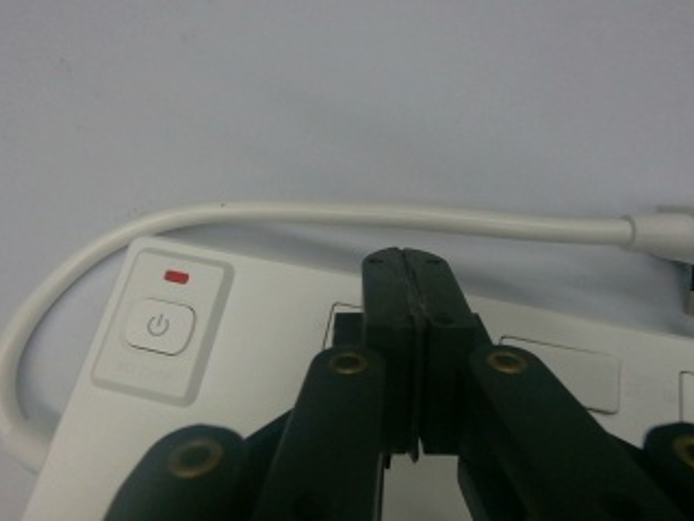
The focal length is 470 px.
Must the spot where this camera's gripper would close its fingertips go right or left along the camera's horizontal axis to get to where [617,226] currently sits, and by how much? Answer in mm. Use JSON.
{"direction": "right", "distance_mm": 63}

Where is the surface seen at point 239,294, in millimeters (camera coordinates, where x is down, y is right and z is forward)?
(9, -29, 129)

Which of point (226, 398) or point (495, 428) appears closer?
point (495, 428)

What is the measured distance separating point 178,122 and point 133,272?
0.075 m

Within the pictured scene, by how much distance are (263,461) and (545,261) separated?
0.391 feet

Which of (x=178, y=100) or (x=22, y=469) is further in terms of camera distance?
(x=178, y=100)

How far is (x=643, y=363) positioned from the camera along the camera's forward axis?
0.115m

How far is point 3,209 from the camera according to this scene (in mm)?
174

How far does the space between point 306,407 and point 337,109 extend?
0.138 meters

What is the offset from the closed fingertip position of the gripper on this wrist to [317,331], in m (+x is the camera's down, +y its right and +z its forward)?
(0.012, -0.019, 0.012)

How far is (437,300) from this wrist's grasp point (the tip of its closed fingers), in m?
0.030

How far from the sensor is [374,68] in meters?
0.184

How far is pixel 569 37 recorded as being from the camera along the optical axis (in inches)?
7.18

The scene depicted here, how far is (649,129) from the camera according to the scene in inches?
6.53

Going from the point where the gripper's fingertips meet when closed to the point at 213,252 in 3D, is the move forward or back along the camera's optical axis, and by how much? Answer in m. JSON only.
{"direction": "forward", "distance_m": 0.021}

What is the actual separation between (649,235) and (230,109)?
0.486 ft

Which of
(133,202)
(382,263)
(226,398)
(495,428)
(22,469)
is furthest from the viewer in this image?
(133,202)

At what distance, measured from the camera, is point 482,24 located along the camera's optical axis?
188mm

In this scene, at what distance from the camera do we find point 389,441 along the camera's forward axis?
0.080 m

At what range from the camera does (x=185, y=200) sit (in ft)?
0.556

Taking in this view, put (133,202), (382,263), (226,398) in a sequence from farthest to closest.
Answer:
1. (133,202)
2. (226,398)
3. (382,263)

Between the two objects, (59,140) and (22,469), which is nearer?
(22,469)

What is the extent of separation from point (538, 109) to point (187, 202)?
13.3 centimetres

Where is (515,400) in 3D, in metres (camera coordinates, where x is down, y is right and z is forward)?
(0.019, 0.023, 0.063)

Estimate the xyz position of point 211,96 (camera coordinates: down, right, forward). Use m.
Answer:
(-0.064, -0.053, 0.185)

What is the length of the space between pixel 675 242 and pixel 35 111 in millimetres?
228

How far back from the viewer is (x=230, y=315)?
128mm
